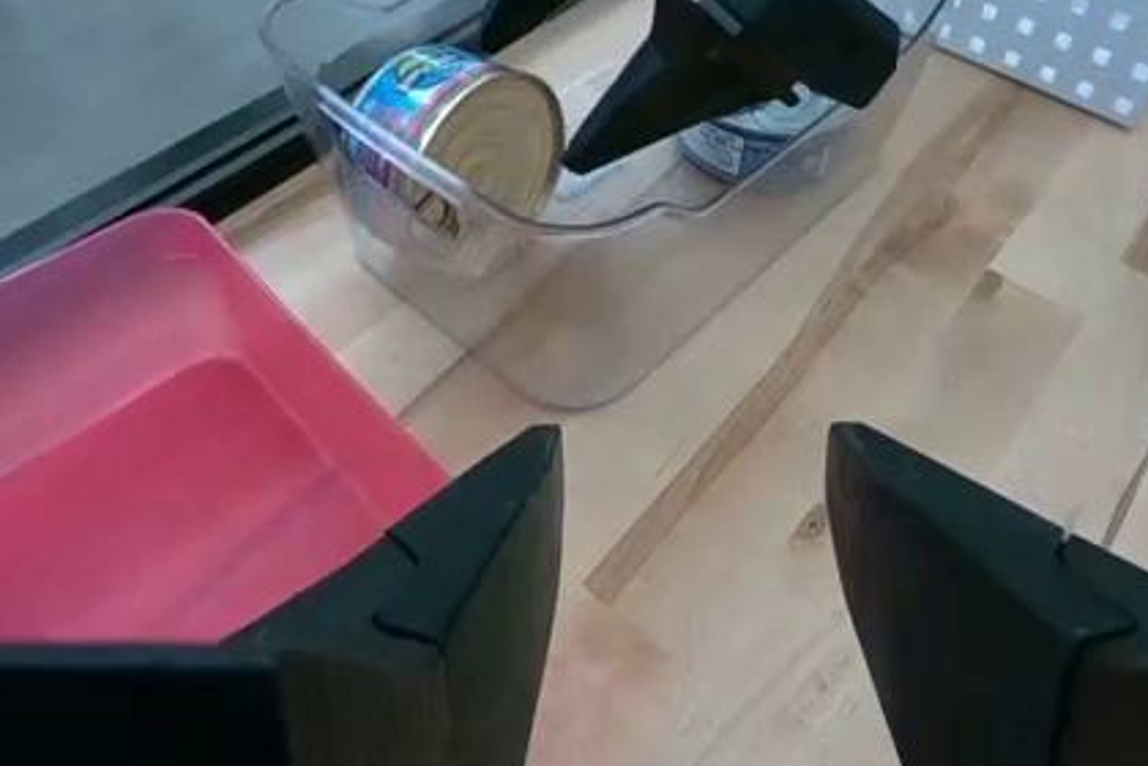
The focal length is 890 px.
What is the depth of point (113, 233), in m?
0.289
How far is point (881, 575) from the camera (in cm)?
8.9
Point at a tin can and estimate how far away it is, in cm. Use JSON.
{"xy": [468, 110], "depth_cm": 26.6}
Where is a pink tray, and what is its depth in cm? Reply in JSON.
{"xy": [94, 460], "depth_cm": 30.8}
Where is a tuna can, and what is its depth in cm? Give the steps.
Location: (731, 143)
Endpoints: (693, 161), (820, 118)
Span in pixels = √((820 − 693)² + (161 − 118)²) = 134 px
True span ≈ 6.0 cm
Distance = focal length × true span / span in pixels = 890 × 6.0 / 134 = 39.9 cm
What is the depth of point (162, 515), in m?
0.298
